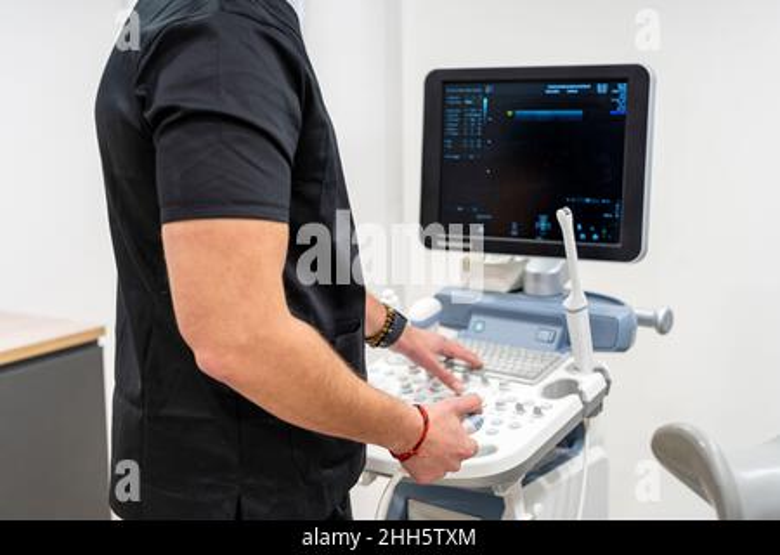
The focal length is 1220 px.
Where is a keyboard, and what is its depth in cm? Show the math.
Location: (513, 359)
Endpoints: (448, 361), (560, 365)
Apparent span = √((560 - 448)² + (365 - 361)²) = 112 px
Real span ≈ 19.6 cm
Depth = focal length × real span / apparent span = 1220 × 19.6 / 112 = 213.5 cm
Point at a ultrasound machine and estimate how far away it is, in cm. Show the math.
Location: (527, 281)
Endpoints: (500, 517), (552, 70)
Apparent span = √((552 - 500)² + (517 - 70)²) = 450 px
Real span ≈ 79.6 cm
Depth = focal length × real span / apparent span = 1220 × 79.6 / 450 = 215.8 cm
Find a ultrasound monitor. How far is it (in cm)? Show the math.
Location: (538, 158)
Endpoints: (423, 156), (647, 160)
Apparent span = √((647 - 423)² + (160 - 156)²) = 224 px
Real span ≈ 39.8 cm
Depth = focal length × real span / apparent span = 1220 × 39.8 / 224 = 216.8 cm
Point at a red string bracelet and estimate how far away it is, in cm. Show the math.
Location: (422, 437)
Endpoints: (403, 462), (427, 411)
Apparent span = √((427 - 403)² + (462 - 411)²) = 56 px
Real span ≈ 7.9 cm
Depth = focal length × real span / apparent span = 1220 × 7.9 / 56 = 172.1 cm
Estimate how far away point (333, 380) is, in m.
1.594
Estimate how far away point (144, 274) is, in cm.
167.0
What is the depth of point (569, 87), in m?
2.131
